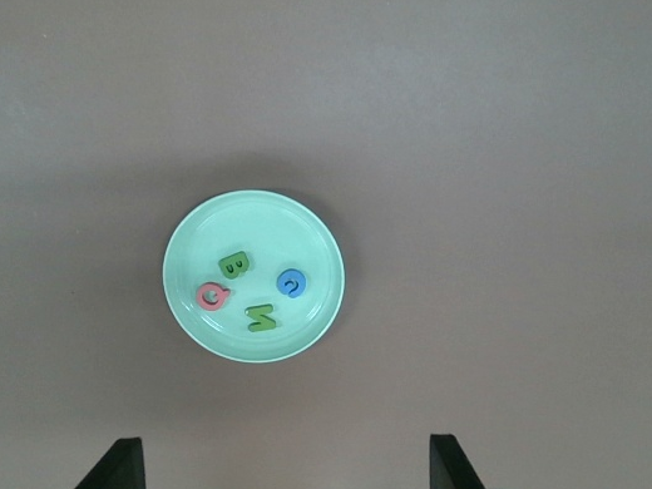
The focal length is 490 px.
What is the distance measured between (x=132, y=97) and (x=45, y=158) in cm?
11.7

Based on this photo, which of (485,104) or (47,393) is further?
(47,393)

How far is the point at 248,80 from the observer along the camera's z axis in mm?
504

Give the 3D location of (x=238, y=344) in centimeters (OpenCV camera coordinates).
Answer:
(-10.1, 11.6, 55.9)

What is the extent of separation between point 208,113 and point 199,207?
99 mm

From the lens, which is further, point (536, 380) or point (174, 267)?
point (536, 380)

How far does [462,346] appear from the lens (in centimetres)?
57.8

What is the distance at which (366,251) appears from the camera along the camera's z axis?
1.800ft

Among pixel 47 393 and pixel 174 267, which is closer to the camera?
pixel 174 267

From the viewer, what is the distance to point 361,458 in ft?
2.007

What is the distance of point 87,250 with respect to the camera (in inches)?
21.29

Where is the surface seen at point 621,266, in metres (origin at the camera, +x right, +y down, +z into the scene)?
(0.340, 0.026, 0.559)

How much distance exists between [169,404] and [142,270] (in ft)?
0.572

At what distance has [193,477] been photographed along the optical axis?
24.14 inches

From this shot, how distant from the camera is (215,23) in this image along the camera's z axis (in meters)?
0.491

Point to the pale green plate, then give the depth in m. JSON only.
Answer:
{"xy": [197, 330], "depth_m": 0.546}

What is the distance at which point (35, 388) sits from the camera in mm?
580

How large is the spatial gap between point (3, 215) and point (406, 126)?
1.483 feet
